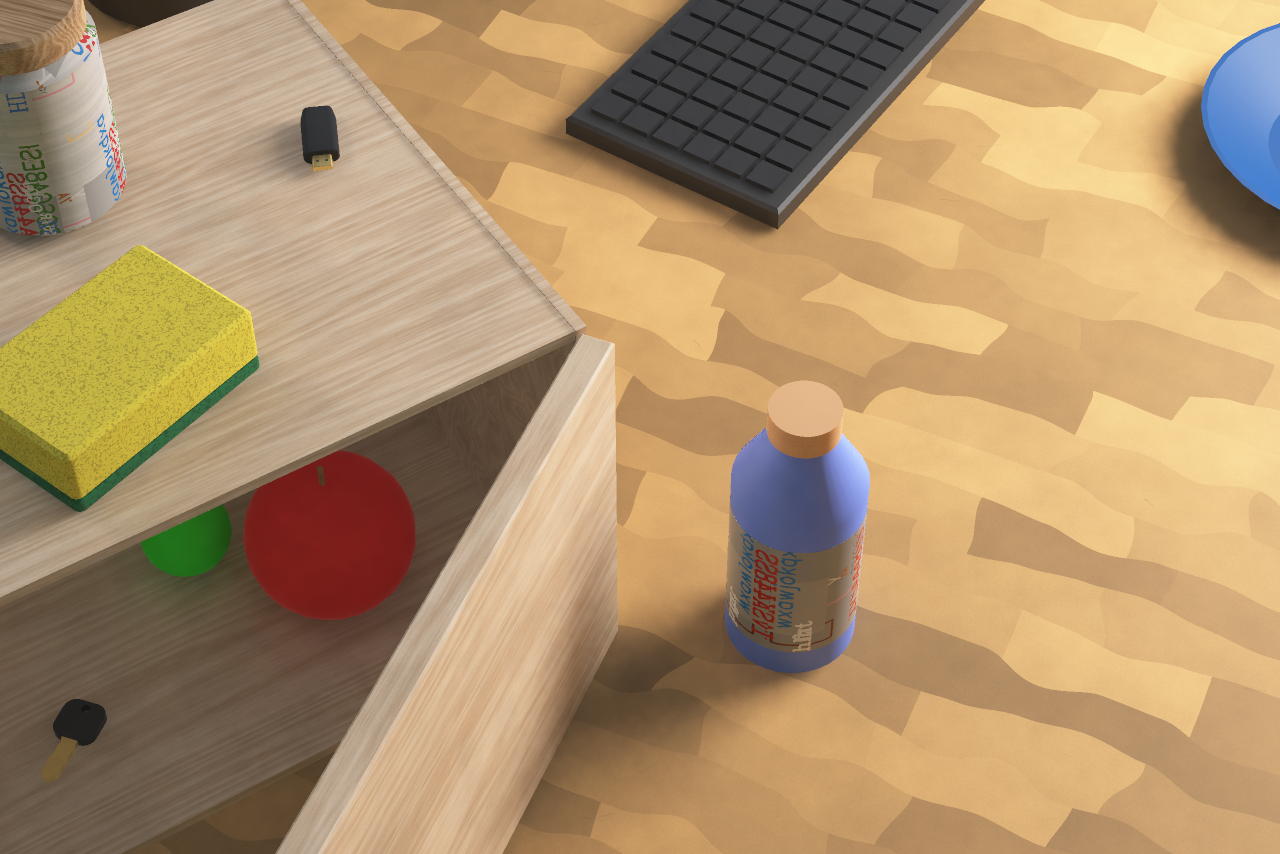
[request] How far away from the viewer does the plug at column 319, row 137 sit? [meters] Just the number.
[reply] 0.996
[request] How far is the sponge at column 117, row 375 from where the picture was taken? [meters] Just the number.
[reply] 0.877
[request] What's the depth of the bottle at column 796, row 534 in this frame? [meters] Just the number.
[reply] 0.984
